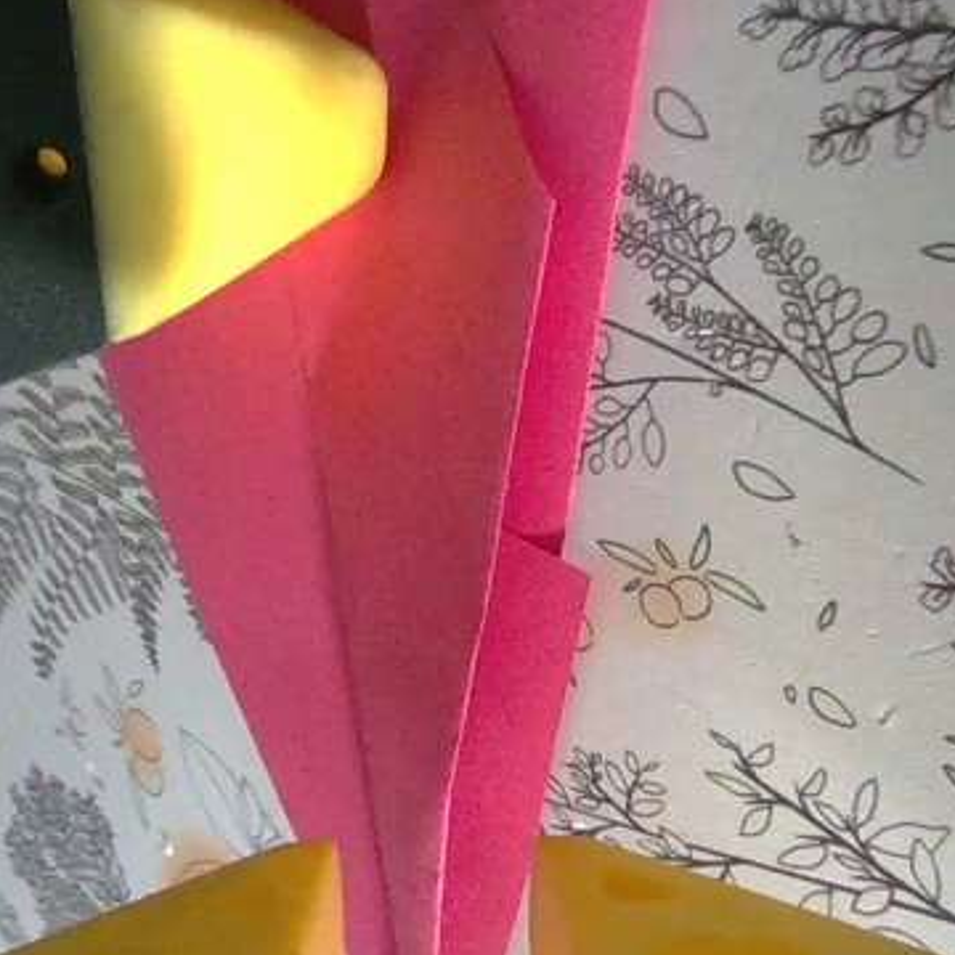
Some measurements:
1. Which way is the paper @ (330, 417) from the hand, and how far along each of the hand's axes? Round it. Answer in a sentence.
To touch the paper @ (330, 417), the robot must shift its gripper 1 cm to the left, 2 cm up and 6 cm forward.
